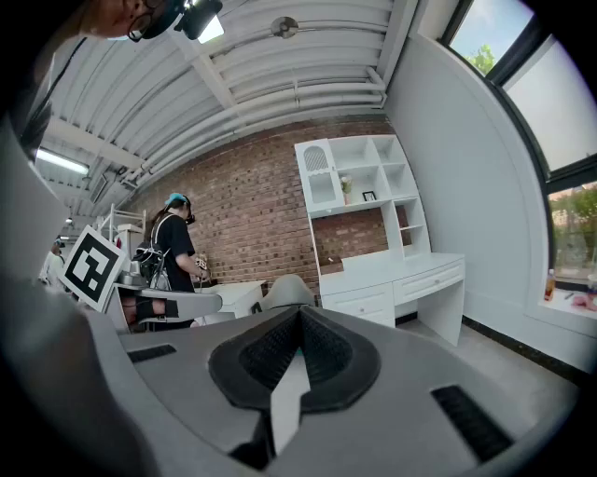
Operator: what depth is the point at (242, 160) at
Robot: 5.0 ft
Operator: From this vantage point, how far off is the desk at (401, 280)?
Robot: 2.2 ft
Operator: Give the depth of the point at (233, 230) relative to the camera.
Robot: 4.8 ft
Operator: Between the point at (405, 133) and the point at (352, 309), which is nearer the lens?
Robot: the point at (352, 309)
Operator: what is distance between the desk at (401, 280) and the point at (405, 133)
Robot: 5.4 ft
